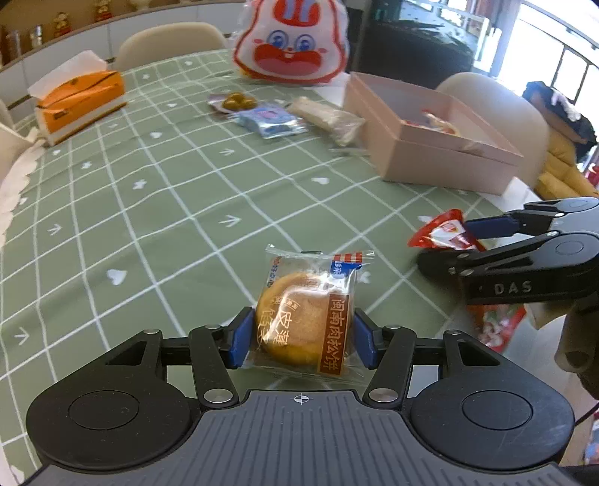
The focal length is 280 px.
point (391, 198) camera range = 26.0cm
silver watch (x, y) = not in the image
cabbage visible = no
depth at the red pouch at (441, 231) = 19.1cm
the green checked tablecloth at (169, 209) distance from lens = 21.8cm
